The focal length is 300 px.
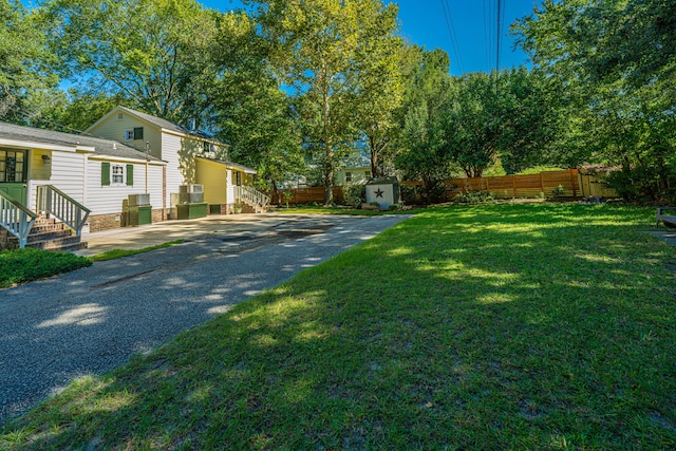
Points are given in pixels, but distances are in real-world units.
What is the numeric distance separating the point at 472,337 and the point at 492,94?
20.1m

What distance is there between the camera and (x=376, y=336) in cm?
261

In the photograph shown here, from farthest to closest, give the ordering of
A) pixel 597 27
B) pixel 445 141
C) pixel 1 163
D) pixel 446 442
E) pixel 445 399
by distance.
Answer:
pixel 445 141
pixel 1 163
pixel 597 27
pixel 445 399
pixel 446 442

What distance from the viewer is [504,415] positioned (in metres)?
1.63

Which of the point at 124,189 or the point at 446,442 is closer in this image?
the point at 446,442

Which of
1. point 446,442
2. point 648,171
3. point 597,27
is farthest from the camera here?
point 648,171

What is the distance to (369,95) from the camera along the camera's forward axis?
19.9 meters

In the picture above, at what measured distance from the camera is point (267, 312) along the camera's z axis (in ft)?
10.7

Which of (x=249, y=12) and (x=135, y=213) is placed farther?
(x=249, y=12)

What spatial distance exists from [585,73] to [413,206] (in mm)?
13259

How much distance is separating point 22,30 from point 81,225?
73.9 ft

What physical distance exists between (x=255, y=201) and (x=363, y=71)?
11188 millimetres

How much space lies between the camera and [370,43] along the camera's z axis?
64.4 feet

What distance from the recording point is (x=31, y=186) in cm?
909

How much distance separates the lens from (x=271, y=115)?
2047cm

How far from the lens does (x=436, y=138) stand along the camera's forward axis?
1836 cm

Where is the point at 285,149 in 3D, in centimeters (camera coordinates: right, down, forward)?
(-369, -536, 2117)

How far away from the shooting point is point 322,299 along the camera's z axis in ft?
11.7

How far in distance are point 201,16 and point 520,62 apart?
24.8m

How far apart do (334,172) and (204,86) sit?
13083mm

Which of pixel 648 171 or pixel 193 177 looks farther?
pixel 193 177

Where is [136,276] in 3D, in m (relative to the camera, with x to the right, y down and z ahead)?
(-3.57, 0.90, 5.33)

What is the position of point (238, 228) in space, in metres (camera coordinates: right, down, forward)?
(-3.88, 0.12, 11.68)
